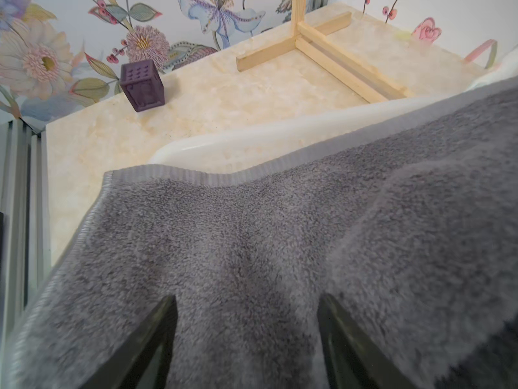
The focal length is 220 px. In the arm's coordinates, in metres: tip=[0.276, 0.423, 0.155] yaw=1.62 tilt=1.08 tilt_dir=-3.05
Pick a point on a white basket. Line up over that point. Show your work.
White basket: at (229, 151)
Going straight down, the gripper lands at: (260, 332)
Offset right in the image: about -0.021 m
Offset up in the image: about 0.128 m
Image right, in the arm's axes = (cos(yaw), sin(yaw)) = (cos(1.62), sin(1.62)) = (-0.049, 0.999)
Image up, in the arm's axes = (-sin(yaw), cos(yaw)) = (-0.999, -0.049)
Move = offset right * image right + offset up * image up = -0.021 * (-0.049, 0.999) + 0.128 * (-0.999, -0.049) = (-0.127, -0.027) m
Goal = tip + move = (0.276, 0.423) + (-0.127, -0.027) = (0.149, 0.396) m
Distance to move = sqrt((-0.127)^2 + (-0.027)^2) = 0.130 m
Lined up before the move (within 0.02 m)? 0.130 >= 0.02, so no
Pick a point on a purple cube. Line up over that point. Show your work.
Purple cube: at (140, 81)
Going straight down, the gripper lands at: (260, 332)
Offset right in the image: about -0.187 m
Offset up in the image: about 0.330 m
Image right, in the arm's axes = (cos(yaw), sin(yaw)) = (cos(1.62), sin(1.62)) = (-0.049, 0.999)
Image up, in the arm's axes = (-sin(yaw), cos(yaw)) = (-0.999, -0.049)
Move = offset right * image right + offset up * image up = -0.187 * (-0.049, 0.999) + 0.330 * (-0.999, -0.049) = (-0.321, -0.203) m
Goal = tip + move = (0.276, 0.423) + (-0.321, -0.203) = (-0.045, 0.220) m
Distance to move = sqrt((-0.321)^2 + (-0.203)^2) = 0.380 m
Lined up before the move (within 0.02 m)? 0.380 >= 0.02, so no
